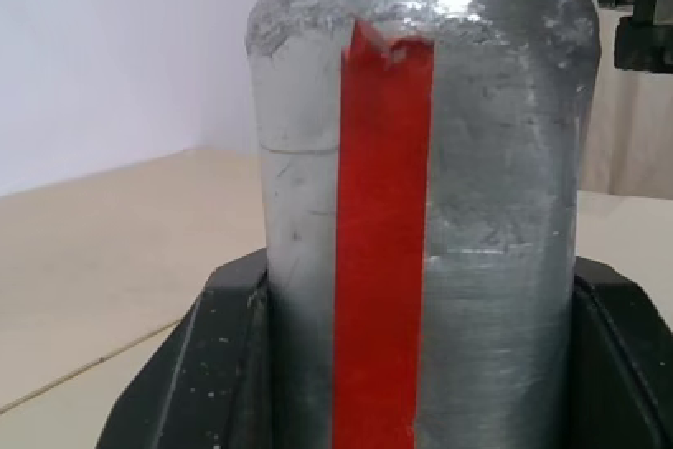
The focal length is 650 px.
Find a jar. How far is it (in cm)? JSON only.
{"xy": [416, 246], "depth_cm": 6.6}
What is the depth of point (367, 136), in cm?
6.4
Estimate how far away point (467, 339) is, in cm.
6.9
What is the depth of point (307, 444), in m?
0.08
